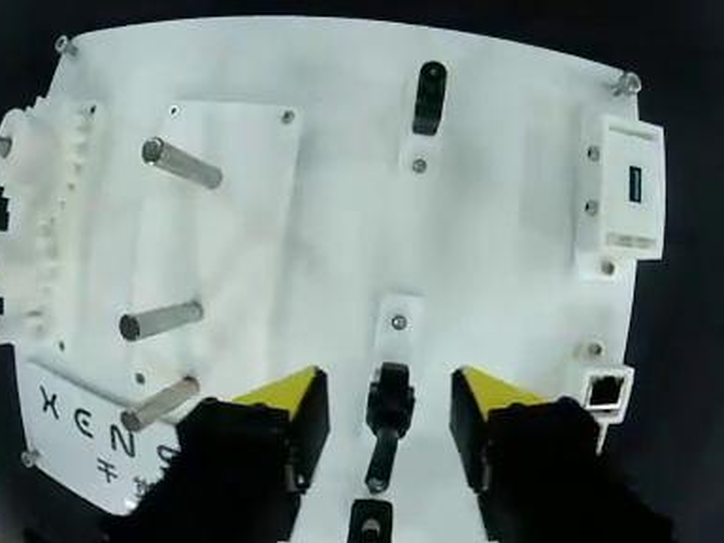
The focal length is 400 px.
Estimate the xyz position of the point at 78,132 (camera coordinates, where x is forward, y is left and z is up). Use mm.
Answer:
(140, 132, 58)

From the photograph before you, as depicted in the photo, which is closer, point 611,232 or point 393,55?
point 611,232

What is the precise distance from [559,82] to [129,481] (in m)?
0.267

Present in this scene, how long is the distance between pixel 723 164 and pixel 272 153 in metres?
0.210

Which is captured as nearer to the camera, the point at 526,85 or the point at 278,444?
the point at 278,444

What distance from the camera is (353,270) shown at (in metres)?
0.142

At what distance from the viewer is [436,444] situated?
141 millimetres

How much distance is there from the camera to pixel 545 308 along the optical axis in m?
0.136

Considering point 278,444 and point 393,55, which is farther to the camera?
point 393,55

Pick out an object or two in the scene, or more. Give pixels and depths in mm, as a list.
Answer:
- small square socket block (608, 393): 120 mm
- white socket module (630, 185): 113 mm
- plug (387, 404): 109 mm

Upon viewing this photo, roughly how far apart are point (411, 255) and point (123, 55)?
6.58 inches

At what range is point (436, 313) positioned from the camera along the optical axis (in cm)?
14.0

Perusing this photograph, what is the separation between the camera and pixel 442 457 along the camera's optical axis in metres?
0.141

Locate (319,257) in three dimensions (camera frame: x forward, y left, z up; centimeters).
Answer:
(14.3, 1.5, 0.5)

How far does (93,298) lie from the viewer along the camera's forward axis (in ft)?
0.499

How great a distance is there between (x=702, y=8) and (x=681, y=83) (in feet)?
0.231

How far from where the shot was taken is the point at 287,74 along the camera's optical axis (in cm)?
14.2

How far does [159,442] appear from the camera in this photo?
150 mm
